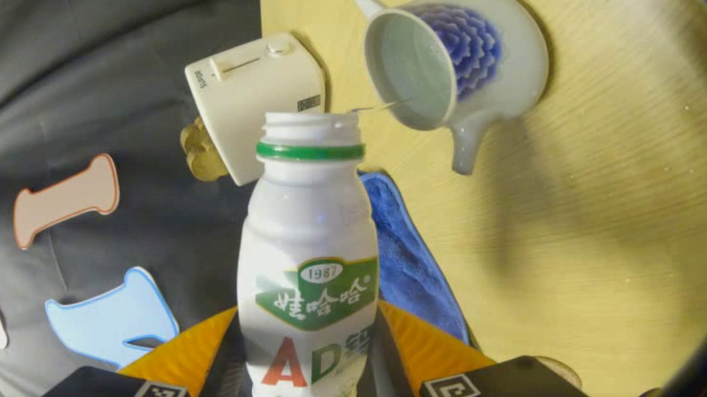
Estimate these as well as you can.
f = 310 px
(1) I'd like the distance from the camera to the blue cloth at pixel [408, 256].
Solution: Around 40 cm.
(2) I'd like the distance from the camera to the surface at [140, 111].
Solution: Around 54 cm.
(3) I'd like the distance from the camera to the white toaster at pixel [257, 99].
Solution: Around 36 cm.
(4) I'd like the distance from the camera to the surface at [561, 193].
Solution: Around 18 cm.
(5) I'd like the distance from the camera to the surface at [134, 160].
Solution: Around 51 cm.
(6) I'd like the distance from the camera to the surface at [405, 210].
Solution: Around 40 cm.
